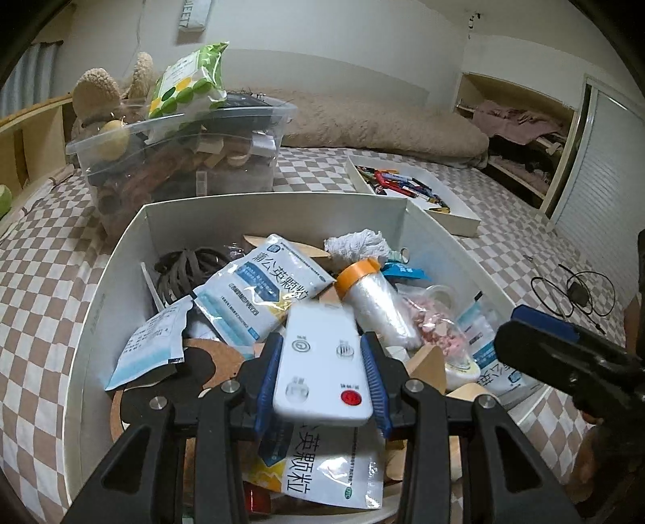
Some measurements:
Given pixel (x=148, y=363) and pixel (x=379, y=118), return the one closer to the camera. Pixel (x=148, y=363).
Compute the depth of pixel (x=174, y=87) in camera coordinates. [cm] Approximately 21.5 centimeters.
Which one's nearer, pixel (x=338, y=202) or pixel (x=461, y=383)? Pixel (x=461, y=383).
How far away from the viewer does pixel (x=310, y=197) sit? [cm] Approximately 25.0 centimeters.
Give the 3D distance separating pixel (x=174, y=87) and pixel (x=328, y=119). [cm] Approximately 67.1 centimeters.
the depth at pixel (x=328, y=119)? [cm] Approximately 76.5 centimeters.
